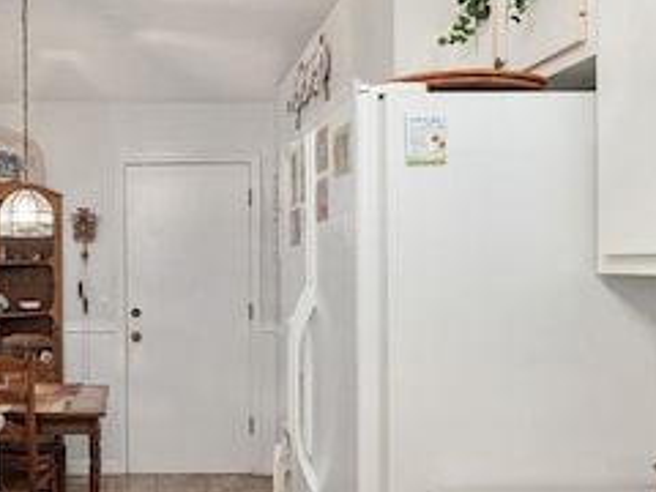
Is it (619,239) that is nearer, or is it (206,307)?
(619,239)

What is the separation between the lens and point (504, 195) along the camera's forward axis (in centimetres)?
195

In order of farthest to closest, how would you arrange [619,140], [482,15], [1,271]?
[1,271] → [482,15] → [619,140]

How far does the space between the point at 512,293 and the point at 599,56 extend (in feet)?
1.73

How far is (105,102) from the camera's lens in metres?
5.30

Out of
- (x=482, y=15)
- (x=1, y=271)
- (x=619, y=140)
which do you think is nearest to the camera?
(x=619, y=140)

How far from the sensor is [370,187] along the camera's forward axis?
1910 millimetres

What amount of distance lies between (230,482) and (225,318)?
1046mm

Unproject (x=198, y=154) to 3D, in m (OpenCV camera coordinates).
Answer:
(-0.88, -0.61, 5.44)

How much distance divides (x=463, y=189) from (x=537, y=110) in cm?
23

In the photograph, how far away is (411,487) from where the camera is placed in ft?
6.30

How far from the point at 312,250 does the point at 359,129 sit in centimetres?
54

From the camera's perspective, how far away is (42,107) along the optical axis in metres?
5.21

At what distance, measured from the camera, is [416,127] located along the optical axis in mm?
1904

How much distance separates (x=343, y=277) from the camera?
205 centimetres

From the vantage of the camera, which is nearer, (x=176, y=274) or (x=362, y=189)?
(x=362, y=189)

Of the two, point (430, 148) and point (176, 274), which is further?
point (176, 274)

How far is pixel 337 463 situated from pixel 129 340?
346 centimetres

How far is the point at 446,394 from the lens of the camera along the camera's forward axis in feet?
6.33

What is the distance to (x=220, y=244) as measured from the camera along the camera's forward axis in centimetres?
546

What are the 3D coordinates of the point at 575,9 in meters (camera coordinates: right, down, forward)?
(0.51, -0.51, 1.95)

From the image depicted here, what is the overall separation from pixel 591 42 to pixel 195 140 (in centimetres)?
382

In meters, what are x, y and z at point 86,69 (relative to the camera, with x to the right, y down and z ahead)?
(-1.47, -1.08, 4.85)
